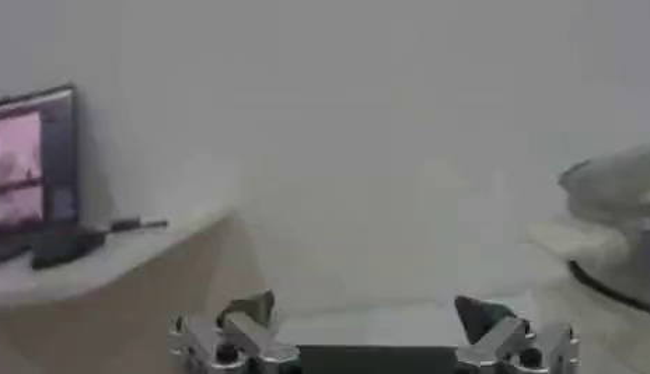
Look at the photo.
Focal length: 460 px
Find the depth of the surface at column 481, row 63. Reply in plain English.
The z-distance from the camera to the surface at column 481, row 63 is 65.9 cm.
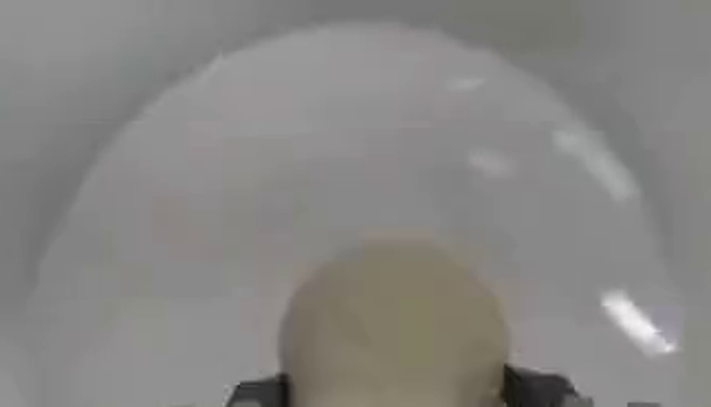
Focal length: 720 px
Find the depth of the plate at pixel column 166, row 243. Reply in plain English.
The z-distance from the camera to the plate at pixel column 166, row 243 is 32.0 cm.
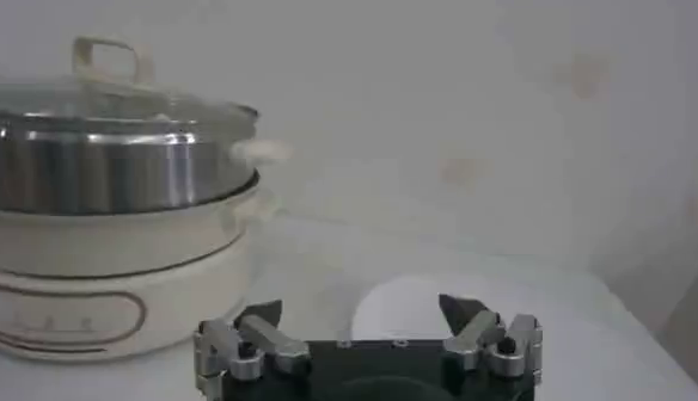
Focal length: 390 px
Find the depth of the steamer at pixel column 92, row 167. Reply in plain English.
The z-distance from the camera to the steamer at pixel column 92, row 167 is 28.7 cm.
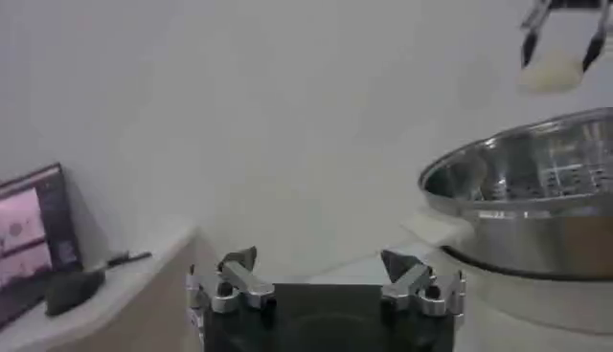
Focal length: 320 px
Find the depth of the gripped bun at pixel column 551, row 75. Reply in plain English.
The z-distance from the camera to the gripped bun at pixel column 551, row 75 is 41.2 cm.
